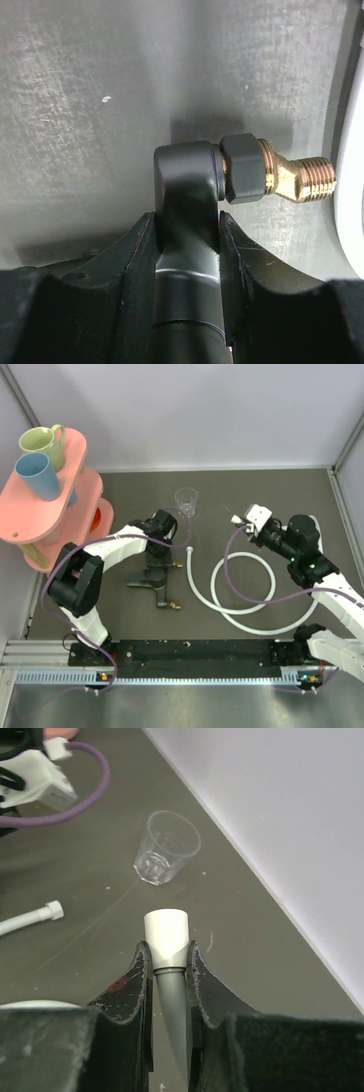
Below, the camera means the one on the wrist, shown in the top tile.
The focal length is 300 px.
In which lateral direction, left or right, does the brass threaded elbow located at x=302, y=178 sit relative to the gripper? right
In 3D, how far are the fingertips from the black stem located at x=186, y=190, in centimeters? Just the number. 3.4
